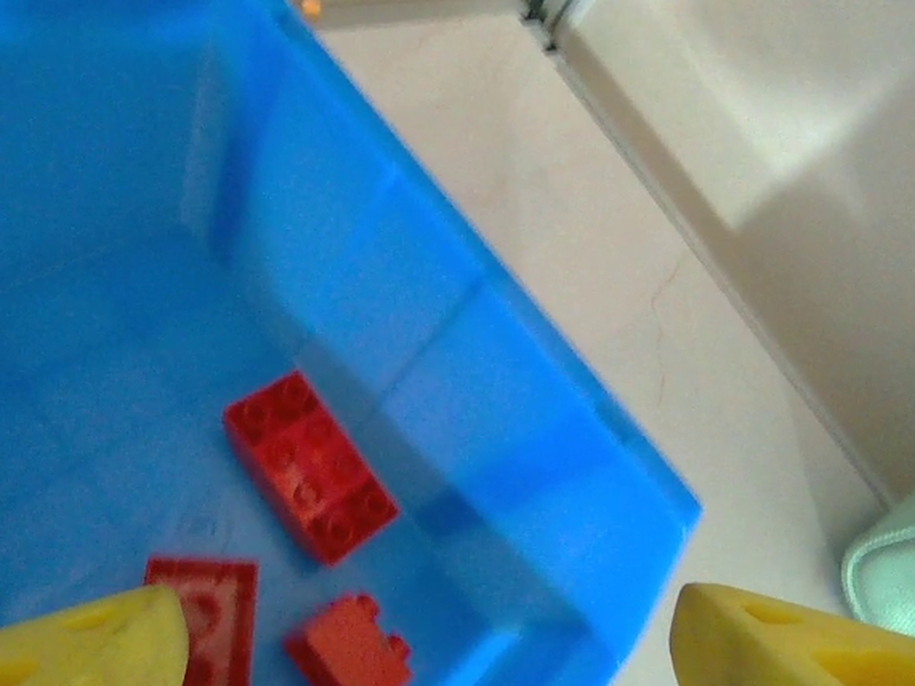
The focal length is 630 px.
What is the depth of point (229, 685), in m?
0.174
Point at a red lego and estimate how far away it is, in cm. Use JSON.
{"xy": [286, 439], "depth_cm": 21.5}
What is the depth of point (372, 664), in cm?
18.9
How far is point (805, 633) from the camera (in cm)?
7.3
